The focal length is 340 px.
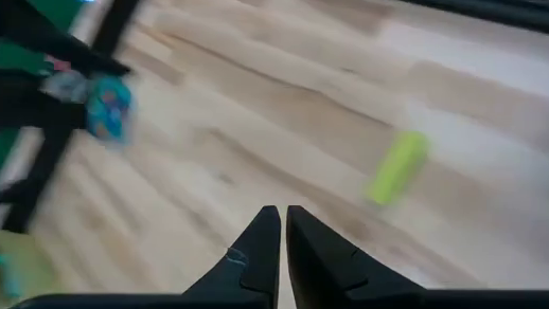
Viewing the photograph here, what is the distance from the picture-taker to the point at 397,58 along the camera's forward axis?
374mm

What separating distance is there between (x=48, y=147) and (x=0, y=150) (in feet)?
3.53

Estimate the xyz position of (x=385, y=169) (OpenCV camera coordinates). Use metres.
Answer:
(0.107, 0.015, 0.341)

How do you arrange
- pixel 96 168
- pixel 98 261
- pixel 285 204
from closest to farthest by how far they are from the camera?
pixel 285 204
pixel 98 261
pixel 96 168

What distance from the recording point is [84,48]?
166 millimetres

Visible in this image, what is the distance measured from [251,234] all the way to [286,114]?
0.35 m

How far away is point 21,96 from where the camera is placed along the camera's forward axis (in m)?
0.16

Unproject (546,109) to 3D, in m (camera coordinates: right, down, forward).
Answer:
(0.230, -0.038, 0.304)

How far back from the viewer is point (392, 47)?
38.0cm

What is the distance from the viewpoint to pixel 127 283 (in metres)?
0.49

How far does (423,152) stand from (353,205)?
0.280ft

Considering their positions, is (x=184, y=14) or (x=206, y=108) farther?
(x=184, y=14)

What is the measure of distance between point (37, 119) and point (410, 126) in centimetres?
31.6

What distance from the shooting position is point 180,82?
1.731 ft

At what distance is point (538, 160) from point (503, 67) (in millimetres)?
90

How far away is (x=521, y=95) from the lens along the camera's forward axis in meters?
0.31

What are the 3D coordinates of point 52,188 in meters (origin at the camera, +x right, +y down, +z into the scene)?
(-0.427, 0.066, 0.634)

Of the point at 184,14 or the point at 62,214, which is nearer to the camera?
the point at 184,14

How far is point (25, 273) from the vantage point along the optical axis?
546 mm

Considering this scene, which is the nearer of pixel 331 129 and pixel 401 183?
pixel 401 183

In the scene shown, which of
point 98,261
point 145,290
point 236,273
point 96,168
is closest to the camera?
point 236,273

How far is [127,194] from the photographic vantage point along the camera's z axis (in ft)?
1.74

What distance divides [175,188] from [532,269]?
40.5 cm
